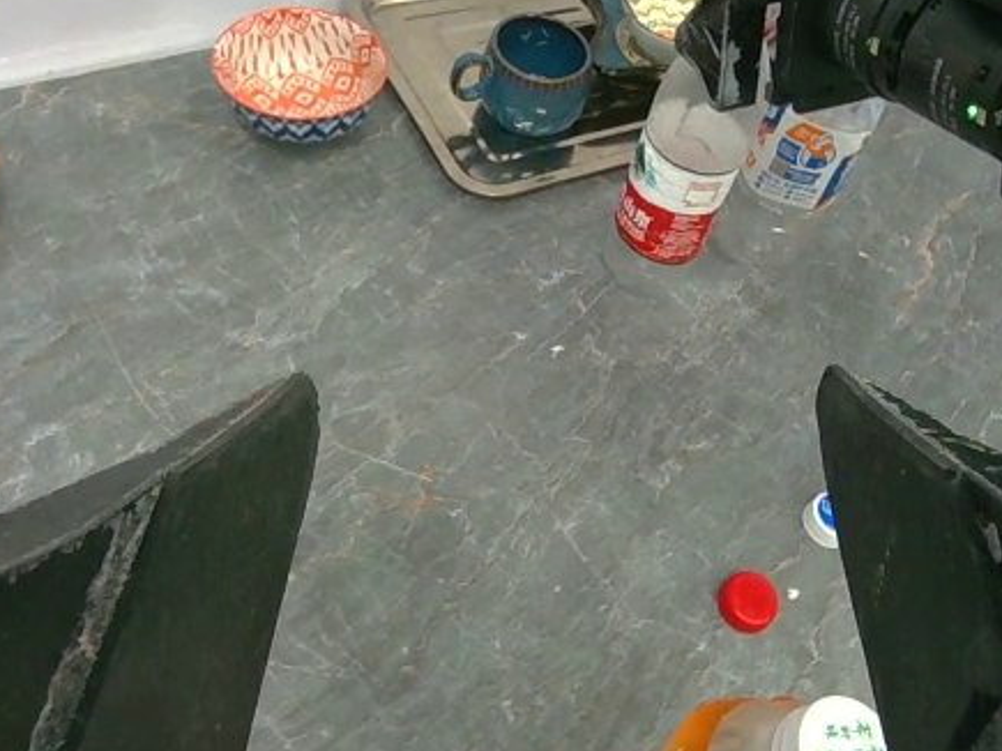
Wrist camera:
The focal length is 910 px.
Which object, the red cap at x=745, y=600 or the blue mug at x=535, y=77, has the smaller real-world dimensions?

the red cap

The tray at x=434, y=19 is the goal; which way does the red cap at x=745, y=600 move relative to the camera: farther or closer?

farther

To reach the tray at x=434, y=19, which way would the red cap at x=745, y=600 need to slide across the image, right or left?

left

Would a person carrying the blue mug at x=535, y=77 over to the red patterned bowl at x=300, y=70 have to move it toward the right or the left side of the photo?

left

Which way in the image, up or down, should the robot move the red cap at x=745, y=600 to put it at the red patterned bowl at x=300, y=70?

up

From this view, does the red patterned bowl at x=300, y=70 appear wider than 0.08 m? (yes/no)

yes

